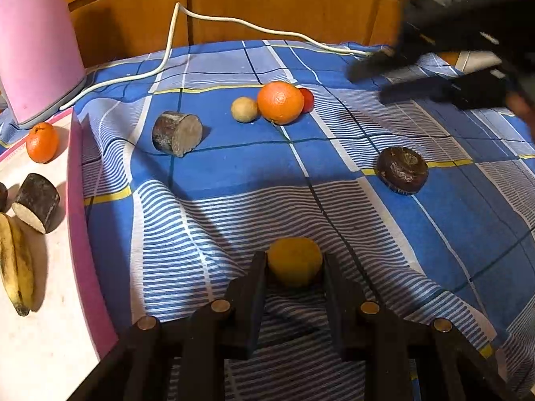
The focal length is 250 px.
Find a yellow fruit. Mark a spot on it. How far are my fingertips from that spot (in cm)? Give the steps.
Where the fingertips would meet: at (293, 260), depth ≈ 13.1 cm
Yellow fruit: at (294, 260), depth ≈ 10.9 cm
Forward = object depth - fingertip depth = 10.9 - 13.1 = -2.2 cm
Right of the fingertips ≈ 0.1 cm
Down from the fingertips ≈ -0.5 cm
Straight-line distance = sqrt(forward^2 + right^2 + down^2) = sqrt((-2.2)^2 + 0.1^2 + (-0.5)^2) = 2.3 cm
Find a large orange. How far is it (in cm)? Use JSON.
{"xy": [280, 102], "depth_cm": 19.2}
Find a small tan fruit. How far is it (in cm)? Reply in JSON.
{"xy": [245, 109], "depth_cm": 19.7}
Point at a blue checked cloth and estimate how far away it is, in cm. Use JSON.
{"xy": [224, 205], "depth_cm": 14.5}
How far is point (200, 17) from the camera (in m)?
0.29
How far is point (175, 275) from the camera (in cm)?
10.9
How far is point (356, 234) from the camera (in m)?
0.14
